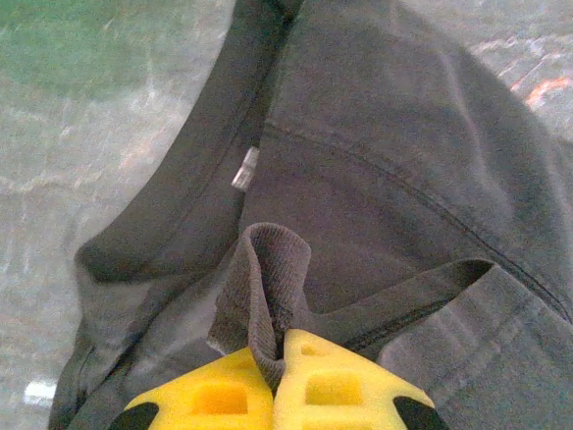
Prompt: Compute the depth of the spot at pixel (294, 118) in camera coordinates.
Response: 195 mm.

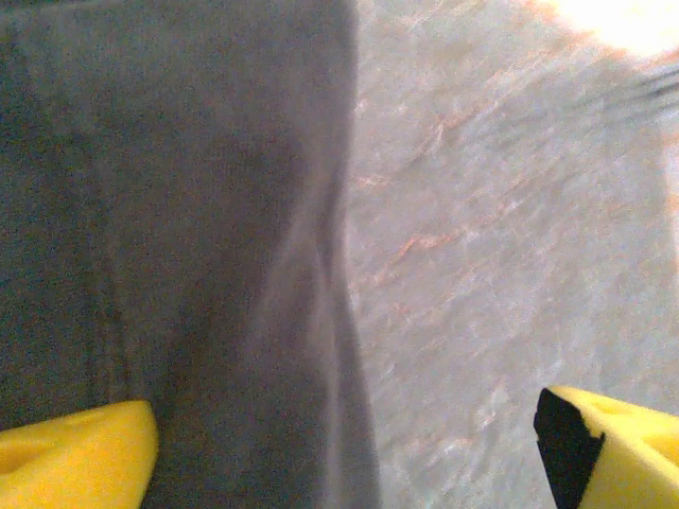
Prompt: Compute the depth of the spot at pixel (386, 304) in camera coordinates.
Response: 153 mm.

